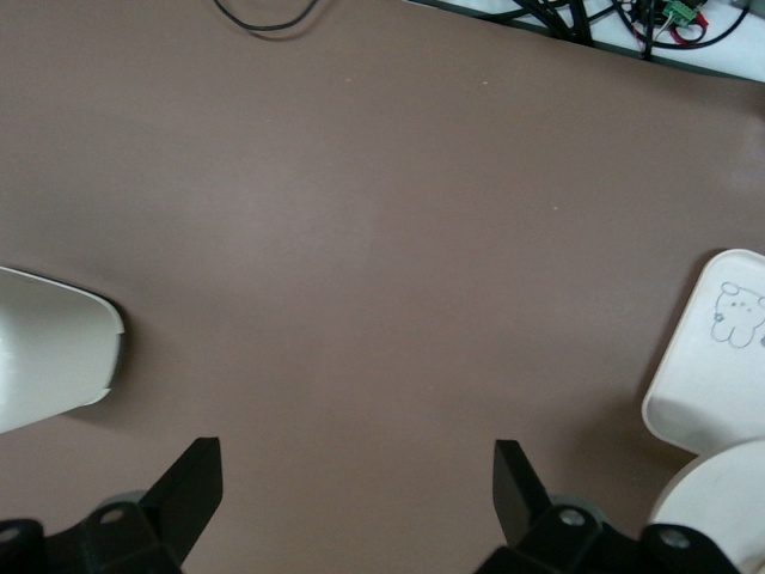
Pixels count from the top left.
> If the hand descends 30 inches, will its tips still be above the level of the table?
no
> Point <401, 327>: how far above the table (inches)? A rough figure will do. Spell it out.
zero inches
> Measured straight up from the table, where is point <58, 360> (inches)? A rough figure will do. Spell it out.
four inches
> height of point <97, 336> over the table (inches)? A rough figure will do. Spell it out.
two inches
